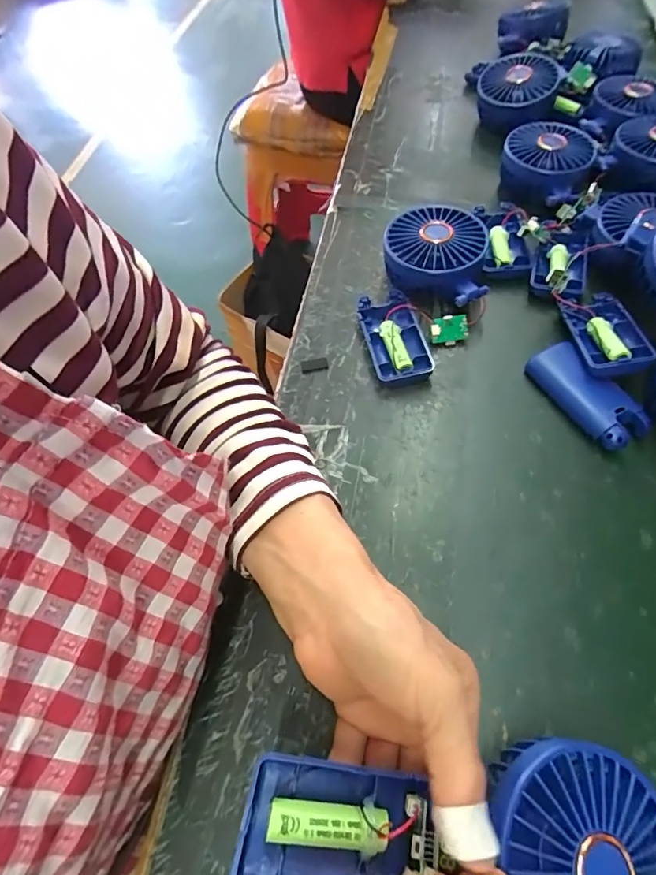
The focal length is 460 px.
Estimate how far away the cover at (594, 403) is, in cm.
34.6
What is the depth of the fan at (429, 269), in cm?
39.4
